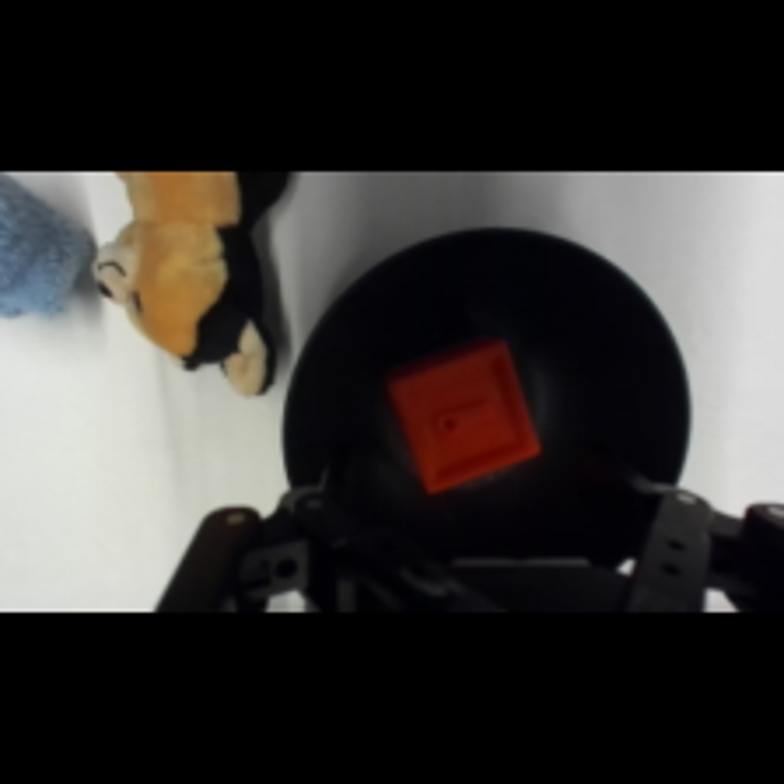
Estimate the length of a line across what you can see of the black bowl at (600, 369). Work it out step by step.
Real size ≈ 17.0 cm
Edges: (292, 391), (688, 400)
Size in the image = √((688 - 292)² + (400 - 391)²) = 396 px
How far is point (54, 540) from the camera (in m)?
0.253
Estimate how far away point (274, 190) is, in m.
0.205
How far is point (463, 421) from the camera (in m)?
0.195
